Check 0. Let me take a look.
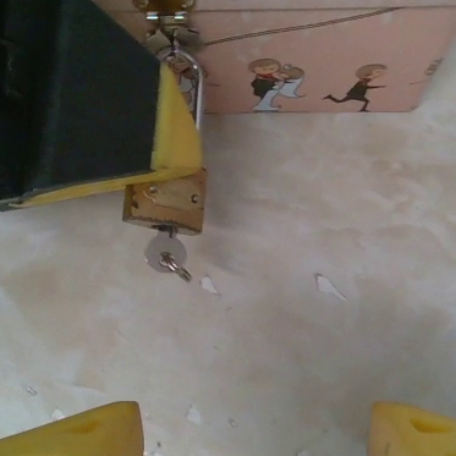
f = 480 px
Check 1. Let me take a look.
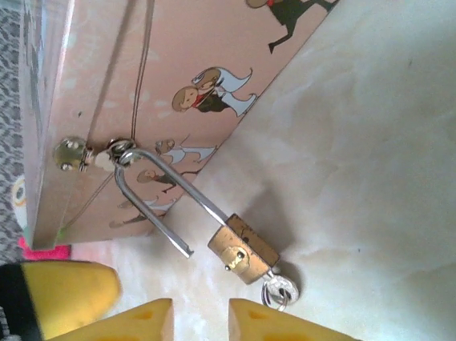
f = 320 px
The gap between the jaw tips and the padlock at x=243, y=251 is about 1.5 inches.
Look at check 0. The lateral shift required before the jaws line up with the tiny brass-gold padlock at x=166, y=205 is 1.3 inches left.
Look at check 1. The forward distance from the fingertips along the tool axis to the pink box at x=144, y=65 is 1.9 inches.
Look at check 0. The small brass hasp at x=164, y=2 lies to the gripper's left.
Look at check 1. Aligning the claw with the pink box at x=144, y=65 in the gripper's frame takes 0.8 inches left and 2.6 inches up.
